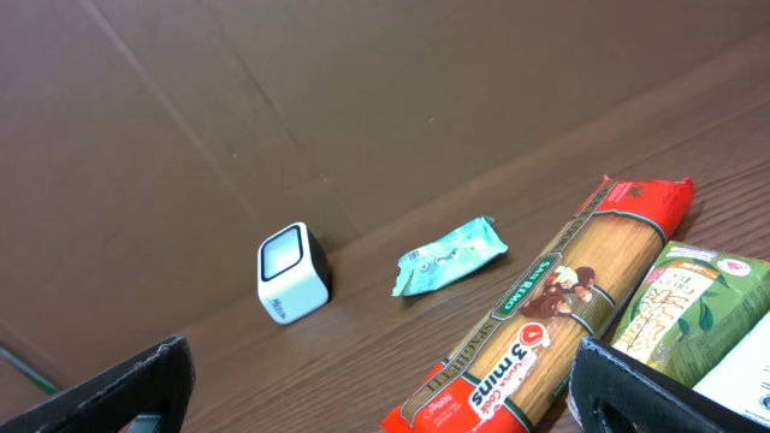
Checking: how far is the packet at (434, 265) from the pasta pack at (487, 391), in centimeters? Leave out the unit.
19.2
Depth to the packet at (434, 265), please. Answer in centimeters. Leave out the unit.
43.7
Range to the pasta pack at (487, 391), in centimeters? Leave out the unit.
25.5
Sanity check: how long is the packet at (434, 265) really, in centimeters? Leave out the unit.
12.4
